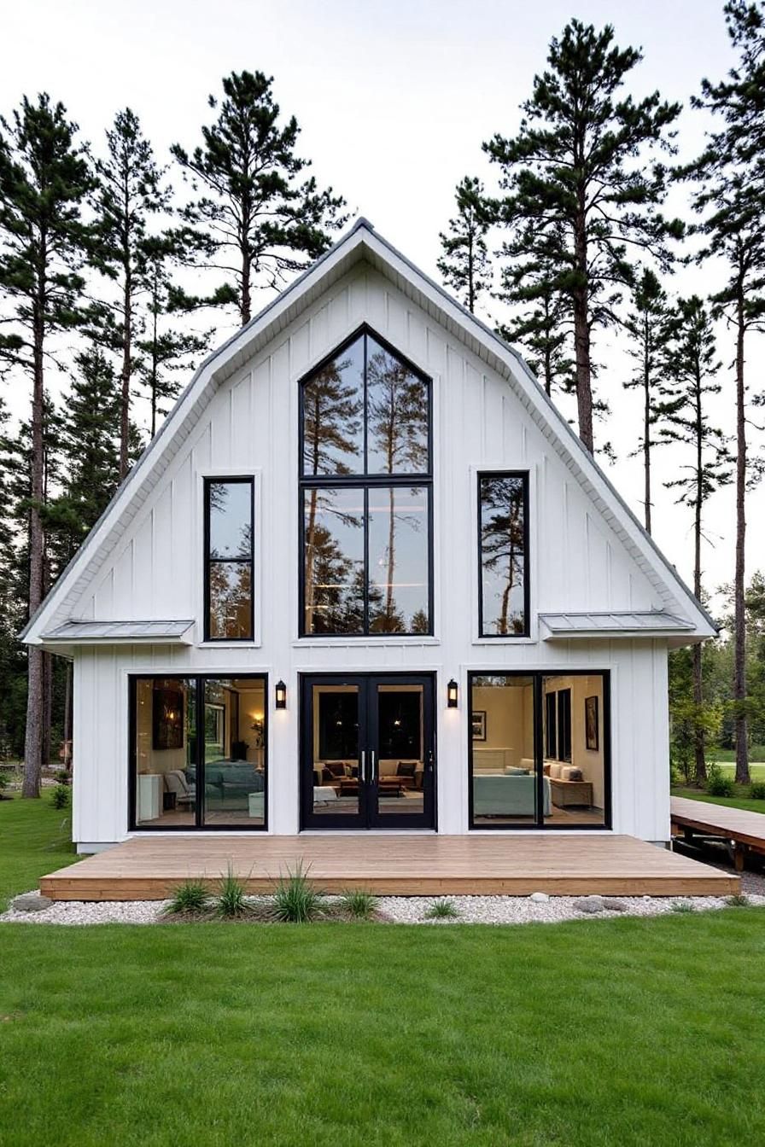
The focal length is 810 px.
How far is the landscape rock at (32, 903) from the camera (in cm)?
713.7
